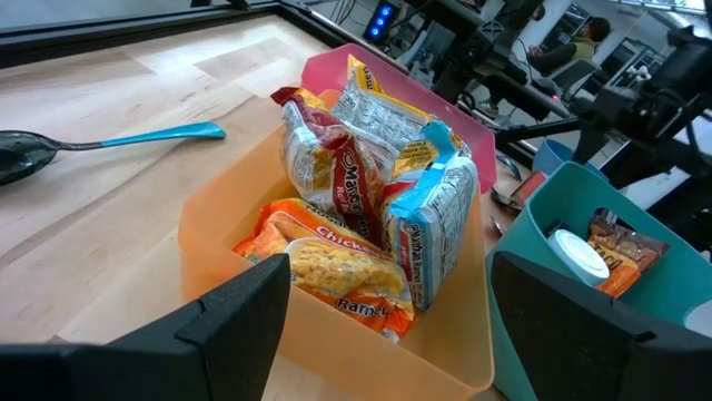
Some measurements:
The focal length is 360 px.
The spoon seen at column 28, row 149 is fixed in place; which horizontal direction should the pink bin seen at column 325, row 68 be shifted to reach it? Answer: left
hey, quick one: if someone slid the pink bin seen at column 325, row 68 over to the spoon seen at column 28, row 149, would it be getting closer to the camera or farther from it? Answer: closer
Straight-line from the fingertips, is the orange bin seen at column 250, row 184 at most 40 centimetres away? Answer: yes
